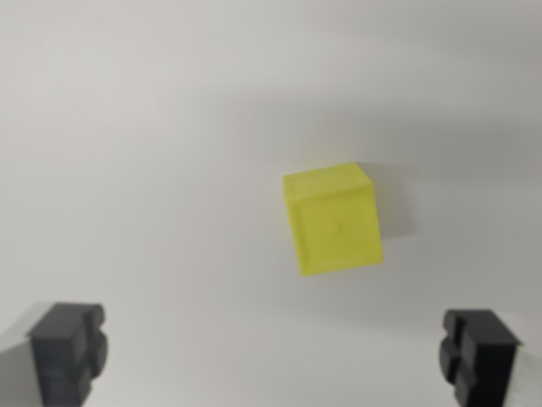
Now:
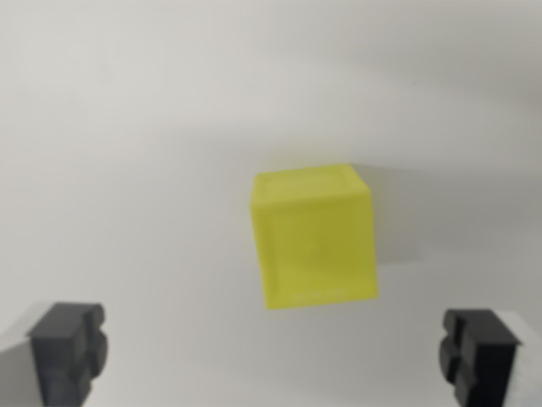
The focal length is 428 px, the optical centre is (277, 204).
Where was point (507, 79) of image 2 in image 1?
[473, 89]
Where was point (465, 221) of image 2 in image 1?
[449, 201]
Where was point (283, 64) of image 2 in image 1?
[299, 91]
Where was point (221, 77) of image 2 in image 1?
[253, 104]
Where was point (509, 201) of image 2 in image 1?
[482, 182]
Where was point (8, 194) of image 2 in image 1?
[94, 205]
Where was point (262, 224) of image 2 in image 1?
[295, 213]
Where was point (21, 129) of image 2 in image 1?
[102, 154]
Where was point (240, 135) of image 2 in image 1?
[270, 146]
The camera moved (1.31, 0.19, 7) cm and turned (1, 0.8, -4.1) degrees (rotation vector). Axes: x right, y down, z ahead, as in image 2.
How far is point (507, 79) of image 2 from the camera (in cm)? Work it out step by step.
In image 1: (473, 89)
Lens distortion: small
Corrected for the turn = (473, 89) rotated by (-1, -0.8, 4.1) degrees = (472, 112)
Shift in x = 472 − 507 = -35 px
Pixels from centre = 472 − 277 = 195 px
Depth = (focal length × move right − pixels from centre × move ahead) / shift = (428 × 1.31 − 195 × 7) / (-35) = (560.68 − 1365) / (-35) = -804.32 / (-35) = 23.0 cm
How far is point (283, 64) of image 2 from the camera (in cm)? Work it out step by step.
In image 1: (299, 91)
Lens distortion: small
Corrected for the turn = (299, 91) rotated by (-1, -0.8, 4.1) degrees = (301, 101)
Shift in y = 101 − 64 = 37 px
Pixels from centre = 101 − 204 = -103 px
Depth = (focal length × move down − pixels from centre × move ahead) / shift = (428 × 0.19 − (-103) × 7) / 37 = (81.32 − (-721)) / 37 = 802.32 / 37 = 21.7 cm
